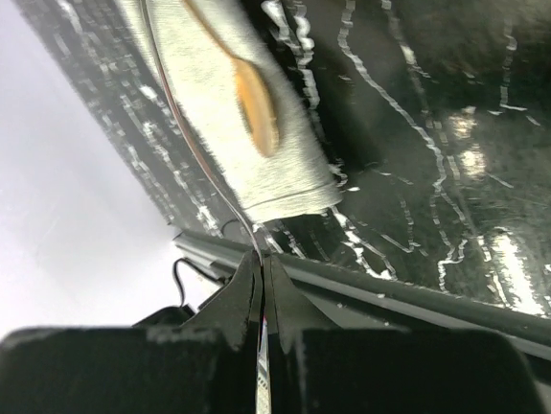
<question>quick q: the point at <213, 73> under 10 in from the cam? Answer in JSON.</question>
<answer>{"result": true}</answer>
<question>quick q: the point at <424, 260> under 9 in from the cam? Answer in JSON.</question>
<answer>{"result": true}</answer>
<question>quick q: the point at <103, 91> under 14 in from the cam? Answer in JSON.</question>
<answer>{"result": false}</answer>
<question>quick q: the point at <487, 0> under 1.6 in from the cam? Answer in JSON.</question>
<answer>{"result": false}</answer>
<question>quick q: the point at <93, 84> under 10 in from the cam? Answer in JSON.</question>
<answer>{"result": false}</answer>
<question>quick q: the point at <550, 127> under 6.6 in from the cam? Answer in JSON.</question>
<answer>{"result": true}</answer>
